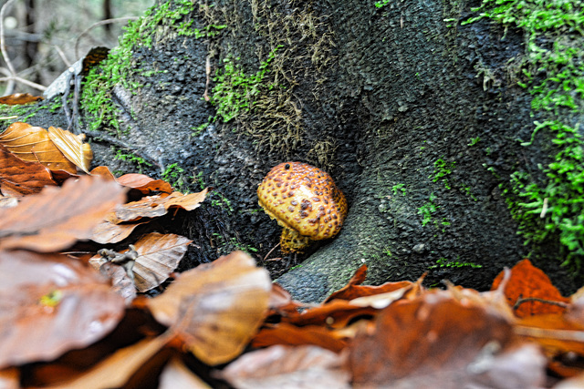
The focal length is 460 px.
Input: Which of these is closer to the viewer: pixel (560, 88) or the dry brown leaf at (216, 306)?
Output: The dry brown leaf at (216, 306).
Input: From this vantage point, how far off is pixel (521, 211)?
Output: Looks like 29.3 centimeters.
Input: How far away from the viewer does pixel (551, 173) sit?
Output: 27.9 centimeters.
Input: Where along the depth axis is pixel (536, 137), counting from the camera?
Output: It's about 28.8 centimeters away.
